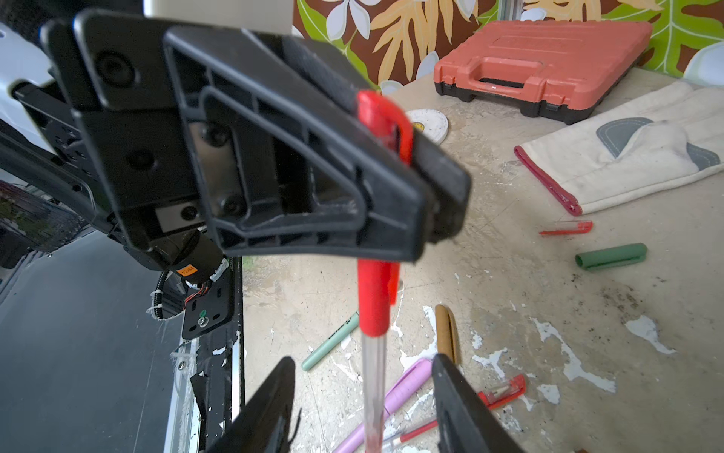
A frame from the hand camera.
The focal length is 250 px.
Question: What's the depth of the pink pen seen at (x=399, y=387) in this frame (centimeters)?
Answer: 23.6

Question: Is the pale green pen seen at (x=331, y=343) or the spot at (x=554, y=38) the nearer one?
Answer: pale green pen seen at (x=331, y=343)

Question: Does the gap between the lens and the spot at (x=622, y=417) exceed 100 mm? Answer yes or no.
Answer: yes

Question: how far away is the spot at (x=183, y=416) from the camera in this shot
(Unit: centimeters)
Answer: 28.7

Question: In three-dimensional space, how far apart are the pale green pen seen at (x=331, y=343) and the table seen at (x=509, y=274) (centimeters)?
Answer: 20.7

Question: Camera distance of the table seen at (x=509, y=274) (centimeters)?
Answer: 27.7

